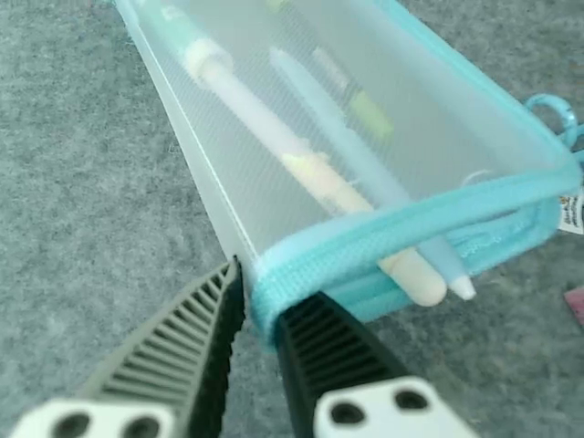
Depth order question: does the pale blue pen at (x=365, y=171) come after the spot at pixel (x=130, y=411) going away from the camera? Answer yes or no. Yes.
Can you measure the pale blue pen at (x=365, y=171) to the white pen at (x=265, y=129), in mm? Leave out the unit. 40
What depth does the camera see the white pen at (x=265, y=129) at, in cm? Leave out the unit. 15.4
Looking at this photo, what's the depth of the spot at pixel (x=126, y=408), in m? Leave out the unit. 0.072
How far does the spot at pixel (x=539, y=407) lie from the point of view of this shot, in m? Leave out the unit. 0.154
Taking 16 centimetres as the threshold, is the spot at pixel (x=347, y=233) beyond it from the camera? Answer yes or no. No.
